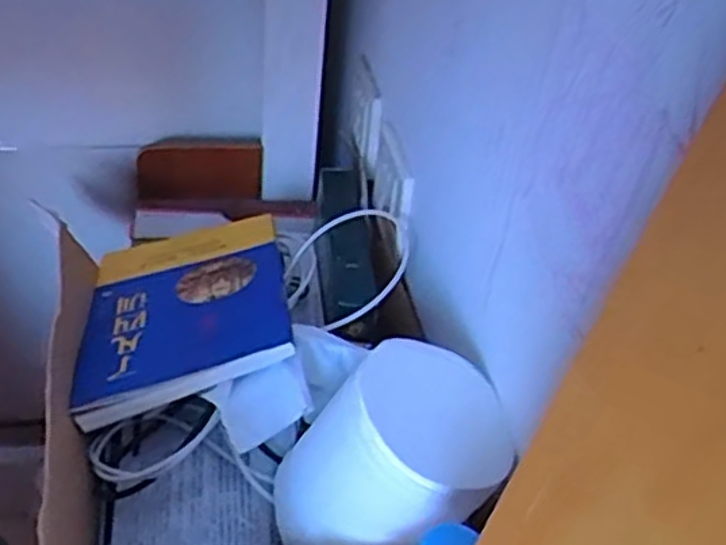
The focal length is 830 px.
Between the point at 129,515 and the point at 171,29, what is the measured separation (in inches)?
16.76

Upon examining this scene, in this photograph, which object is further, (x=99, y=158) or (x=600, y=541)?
(x=99, y=158)

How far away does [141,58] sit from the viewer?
29.35 inches

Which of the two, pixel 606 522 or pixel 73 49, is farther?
pixel 73 49

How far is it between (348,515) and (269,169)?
44.5cm

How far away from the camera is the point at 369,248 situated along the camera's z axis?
0.66 metres

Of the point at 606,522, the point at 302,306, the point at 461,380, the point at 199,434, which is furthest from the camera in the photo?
the point at 302,306

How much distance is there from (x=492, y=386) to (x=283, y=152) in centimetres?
40.3

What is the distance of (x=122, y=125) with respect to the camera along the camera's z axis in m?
0.78

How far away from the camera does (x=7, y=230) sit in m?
0.79

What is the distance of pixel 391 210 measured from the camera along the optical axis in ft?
2.18

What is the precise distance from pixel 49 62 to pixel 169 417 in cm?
38.6

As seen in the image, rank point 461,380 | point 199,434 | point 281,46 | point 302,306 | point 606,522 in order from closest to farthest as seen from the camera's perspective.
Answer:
point 606,522 → point 461,380 → point 199,434 → point 302,306 → point 281,46

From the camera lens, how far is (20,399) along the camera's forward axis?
788 mm

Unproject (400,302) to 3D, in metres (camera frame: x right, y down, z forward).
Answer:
(0.029, 0.023, 0.640)

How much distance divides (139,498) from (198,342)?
0.340ft

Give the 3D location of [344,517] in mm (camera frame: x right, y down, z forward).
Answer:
(-10, 129, 442)

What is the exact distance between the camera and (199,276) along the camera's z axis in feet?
2.04

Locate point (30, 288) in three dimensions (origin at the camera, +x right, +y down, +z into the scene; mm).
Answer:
(-318, 15, 796)

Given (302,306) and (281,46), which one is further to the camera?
(281,46)

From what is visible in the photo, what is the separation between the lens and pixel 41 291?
79.5 cm

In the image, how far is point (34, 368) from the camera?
2.601ft

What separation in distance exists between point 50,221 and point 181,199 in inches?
4.88
